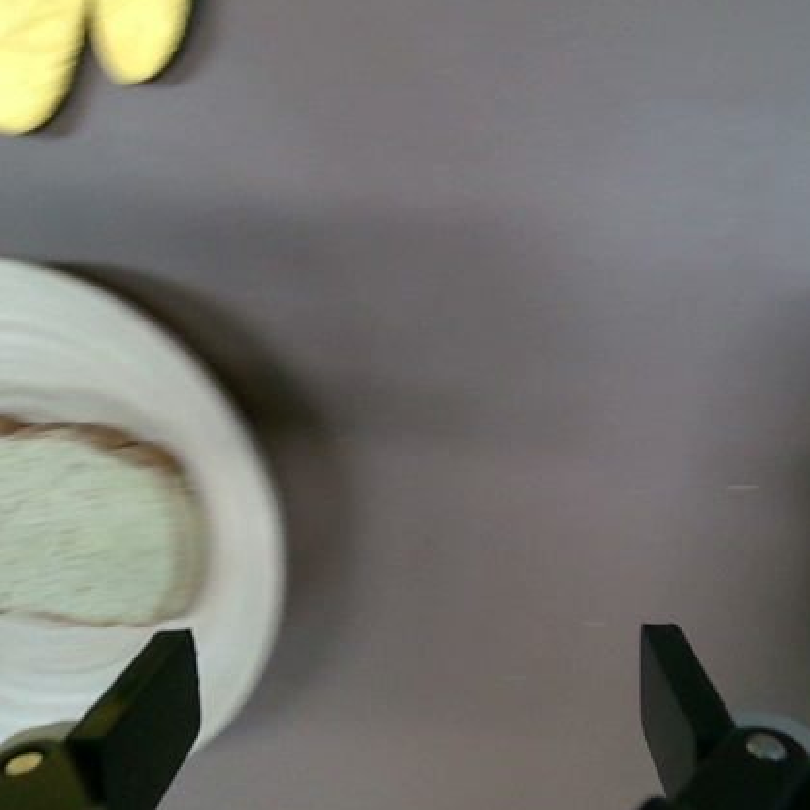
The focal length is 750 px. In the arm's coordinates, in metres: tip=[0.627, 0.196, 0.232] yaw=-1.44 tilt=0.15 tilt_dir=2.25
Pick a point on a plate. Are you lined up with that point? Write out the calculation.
Plate: at (22, 338)
Going straight down, the gripper lands at: (500, 395)
Error right in the image ≈ -0.249 m
Error up in the image ≈ 0.032 m
Image right, in the arm's axes = (cos(yaw), sin(yaw)) = (cos(-1.44), sin(-1.44)) = (0.130, -0.991)
Image up, in the arm's axes = (-sin(yaw), cos(yaw)) = (0.991, 0.130)
Move = error right × image right + error up × image up = -0.249 × (0.130, -0.991) + 0.032 × (0.991, 0.130) = (-0.001, 0.251) m
Target = tip + move = (0.627, 0.196) + (-0.001, 0.251) = (0.626, 0.447) m
Length of the move = √((-0.001)² + 0.251²) = 0.251 m
Lined up (within 0.02 m)? 0.251 ≥ 0.02, so no
